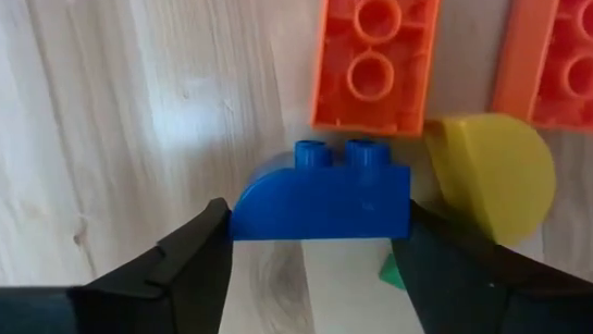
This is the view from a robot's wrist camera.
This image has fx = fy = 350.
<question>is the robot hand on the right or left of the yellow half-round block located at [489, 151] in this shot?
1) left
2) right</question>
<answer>1)</answer>
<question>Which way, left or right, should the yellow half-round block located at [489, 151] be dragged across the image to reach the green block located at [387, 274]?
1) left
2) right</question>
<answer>1)</answer>
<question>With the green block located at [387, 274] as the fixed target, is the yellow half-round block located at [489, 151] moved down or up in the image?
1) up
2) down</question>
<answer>2)</answer>
